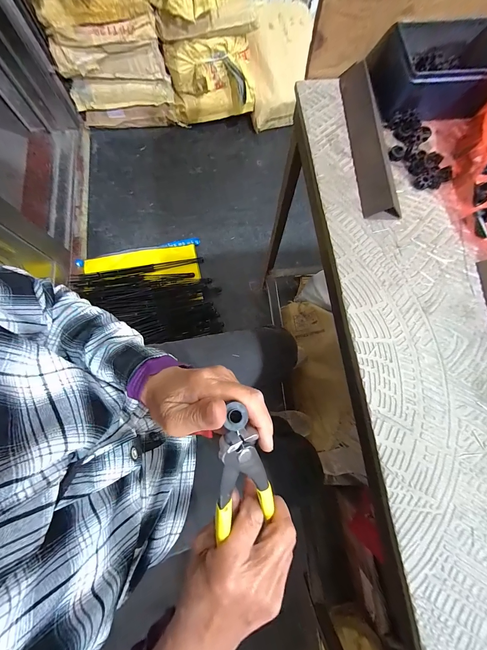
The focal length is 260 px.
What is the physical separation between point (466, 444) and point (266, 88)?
5.986 ft

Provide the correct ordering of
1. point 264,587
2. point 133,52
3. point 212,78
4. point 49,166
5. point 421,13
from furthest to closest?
point 49,166
point 212,78
point 133,52
point 421,13
point 264,587

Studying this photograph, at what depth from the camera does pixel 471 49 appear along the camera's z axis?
0.38 metres

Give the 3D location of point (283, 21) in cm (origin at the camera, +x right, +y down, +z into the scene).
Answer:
(21.1, -160.6, 135.6)

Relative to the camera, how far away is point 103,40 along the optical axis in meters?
1.07

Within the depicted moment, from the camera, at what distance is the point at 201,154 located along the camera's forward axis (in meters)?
1.43

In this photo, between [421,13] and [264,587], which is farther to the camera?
[421,13]

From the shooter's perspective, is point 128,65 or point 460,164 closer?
point 460,164

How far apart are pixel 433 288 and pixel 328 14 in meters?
0.37

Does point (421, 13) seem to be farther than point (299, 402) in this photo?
No

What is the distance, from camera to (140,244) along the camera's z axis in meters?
1.23

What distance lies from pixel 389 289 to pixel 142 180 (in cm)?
149.3

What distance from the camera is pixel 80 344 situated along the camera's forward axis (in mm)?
263

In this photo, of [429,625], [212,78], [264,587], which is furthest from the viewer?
[212,78]

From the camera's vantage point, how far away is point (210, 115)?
1.40 meters

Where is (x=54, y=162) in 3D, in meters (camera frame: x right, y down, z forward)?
(-1.049, -0.903, 1.421)

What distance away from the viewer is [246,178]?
1415mm

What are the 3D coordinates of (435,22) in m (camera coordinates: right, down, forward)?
(0.263, -0.414, 0.350)

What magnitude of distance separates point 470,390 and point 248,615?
0.31m

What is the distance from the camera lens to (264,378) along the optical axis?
49.4 centimetres

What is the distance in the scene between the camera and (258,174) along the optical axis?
55.93 inches

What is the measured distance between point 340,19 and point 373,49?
7.0 cm

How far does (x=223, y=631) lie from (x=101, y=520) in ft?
0.41
